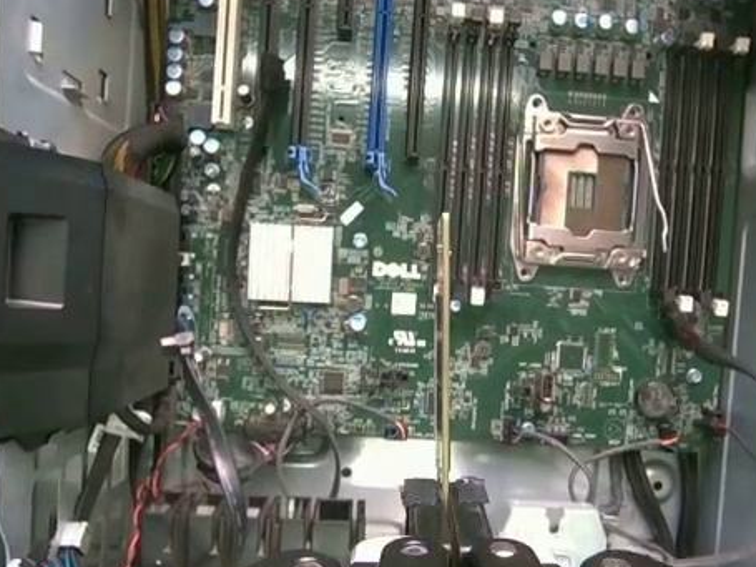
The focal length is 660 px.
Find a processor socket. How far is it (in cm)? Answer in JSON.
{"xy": [579, 216], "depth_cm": 36.4}
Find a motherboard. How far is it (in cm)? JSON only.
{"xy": [524, 72], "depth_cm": 36.2}
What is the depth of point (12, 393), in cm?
22.0
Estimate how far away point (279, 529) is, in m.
0.292
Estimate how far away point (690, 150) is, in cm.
36.6
